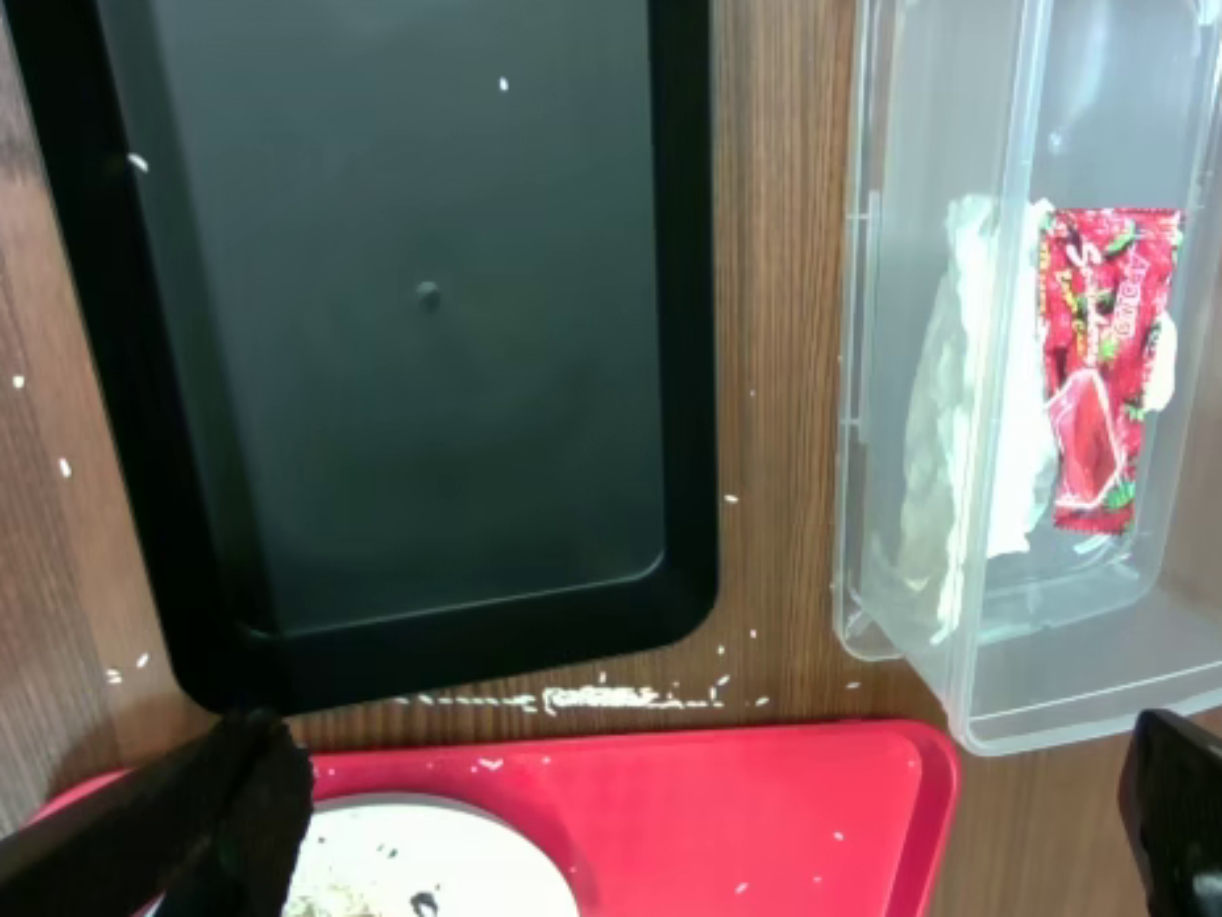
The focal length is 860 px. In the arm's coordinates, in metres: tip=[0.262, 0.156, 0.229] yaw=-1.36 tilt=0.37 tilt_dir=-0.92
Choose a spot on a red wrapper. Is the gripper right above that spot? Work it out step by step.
Red wrapper: pixel (1110, 249)
Spot straight below the gripper: (499, 359)
Offset right in the picture ≈ 0.233 m
Offset up in the picture ≈ 0.039 m
Picture right, in the arm's axes = (cos(yaw), sin(yaw)) = (cos(-1.36), sin(-1.36)) = (0.209, -0.978)
Picture up, in the arm's axes = (-sin(yaw), cos(yaw)) = (0.978, 0.209)
Move = offset right · picture right + offset up · picture up = 0.233 · (0.209, -0.978) + 0.039 · (0.978, 0.209) = (0.087, -0.220) m
Target = tip + move = (0.262, 0.156) + (0.087, -0.220) = (0.349, -0.064) m
Length of the move = √(0.087² + (-0.220)²) = 0.237 m
Lined up (within 0.02 m)? 0.237 ≥ 0.02, so no
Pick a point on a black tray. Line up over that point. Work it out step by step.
Black tray: pixel (388, 227)
Spot straight below the gripper: (499, 359)
Offset right in the picture ≈ -0.033 m
Offset up in the picture ≈ 0.047 m
Picture right, in the arm's axes = (cos(yaw), sin(yaw)) = (cos(-1.36), sin(-1.36)) = (0.209, -0.978)
Picture up, in the arm's axes = (-sin(yaw), cos(yaw)) = (0.978, 0.209)
Move = offset right · picture right + offset up · picture up = -0.033 · (0.209, -0.978) + 0.047 · (0.978, 0.209) = (0.039, 0.042) m
Target = tip + move = (0.262, 0.156) + (0.039, 0.042) = (0.301, 0.198) m
Length of the move = √(0.039² + 0.042²) = 0.057 m
Lined up before moving (within 0.02 m)? 0.057 ≥ 0.02, so no
